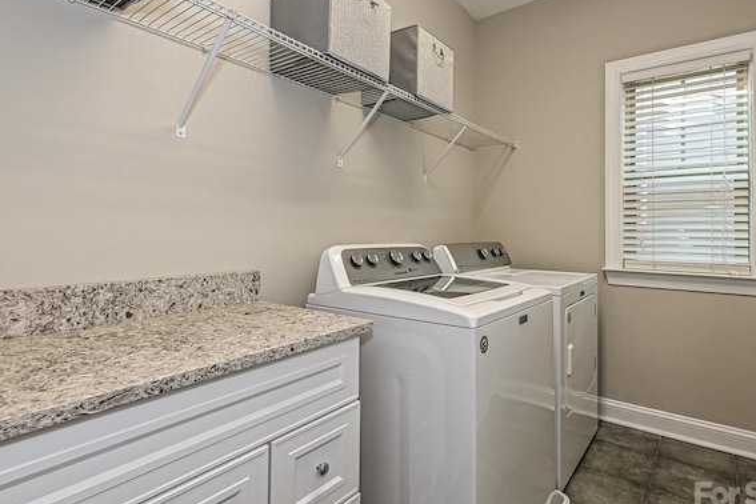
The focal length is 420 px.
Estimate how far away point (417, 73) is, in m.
1.87
